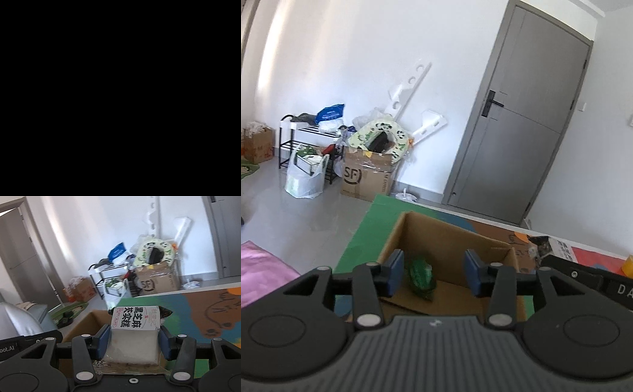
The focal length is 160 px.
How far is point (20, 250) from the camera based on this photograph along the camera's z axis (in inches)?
89.90

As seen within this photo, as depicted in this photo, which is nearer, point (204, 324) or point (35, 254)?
point (204, 324)

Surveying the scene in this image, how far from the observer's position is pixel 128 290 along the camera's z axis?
1.918 m

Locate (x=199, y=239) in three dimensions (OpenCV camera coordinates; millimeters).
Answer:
(860, -598, 1605)

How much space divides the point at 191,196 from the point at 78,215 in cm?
151.1

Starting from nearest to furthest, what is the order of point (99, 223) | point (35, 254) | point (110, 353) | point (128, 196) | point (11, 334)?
point (110, 353)
point (11, 334)
point (128, 196)
point (99, 223)
point (35, 254)

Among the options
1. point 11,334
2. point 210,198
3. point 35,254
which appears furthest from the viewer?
point 35,254

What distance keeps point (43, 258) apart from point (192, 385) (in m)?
2.901

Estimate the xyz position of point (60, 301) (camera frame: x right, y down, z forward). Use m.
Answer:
(-1.128, 0.148, 2.954)

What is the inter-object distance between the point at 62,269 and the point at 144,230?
1.600 meters

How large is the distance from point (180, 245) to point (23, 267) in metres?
2.341

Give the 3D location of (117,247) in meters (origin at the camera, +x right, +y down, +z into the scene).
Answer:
(-0.049, -0.582, 2.031)

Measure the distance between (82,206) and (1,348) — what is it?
2.305 meters

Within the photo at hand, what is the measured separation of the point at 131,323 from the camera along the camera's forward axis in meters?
0.134

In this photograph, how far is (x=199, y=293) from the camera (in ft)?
1.428

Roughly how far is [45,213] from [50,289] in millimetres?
1317

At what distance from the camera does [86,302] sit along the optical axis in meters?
2.598

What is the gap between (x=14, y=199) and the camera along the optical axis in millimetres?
1995

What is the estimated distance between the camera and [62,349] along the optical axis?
0.296ft

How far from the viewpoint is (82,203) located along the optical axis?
1.984m

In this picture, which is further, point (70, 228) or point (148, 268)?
point (70, 228)

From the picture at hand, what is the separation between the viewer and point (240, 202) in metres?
1.163
